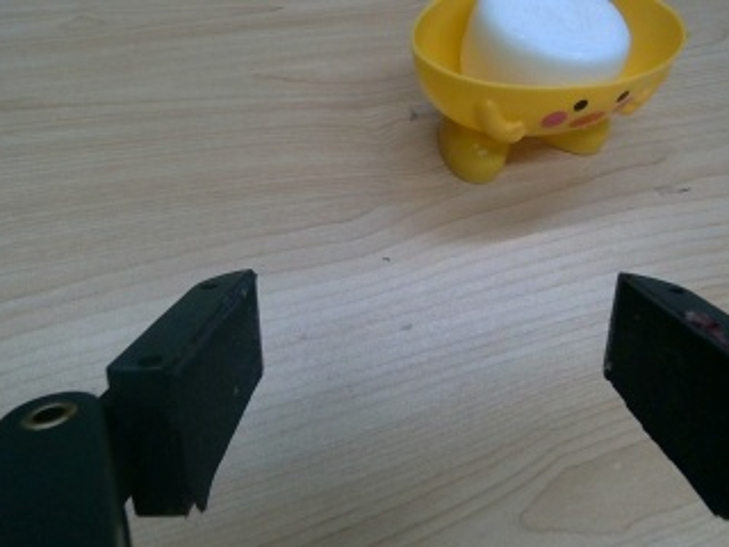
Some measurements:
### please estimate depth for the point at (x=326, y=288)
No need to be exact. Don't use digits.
One hundred ninety-one millimetres

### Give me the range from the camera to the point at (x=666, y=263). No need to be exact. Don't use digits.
Two hundred ten millimetres

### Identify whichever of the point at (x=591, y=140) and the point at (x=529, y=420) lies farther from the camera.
The point at (x=591, y=140)

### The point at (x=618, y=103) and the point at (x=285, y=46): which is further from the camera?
The point at (x=285, y=46)

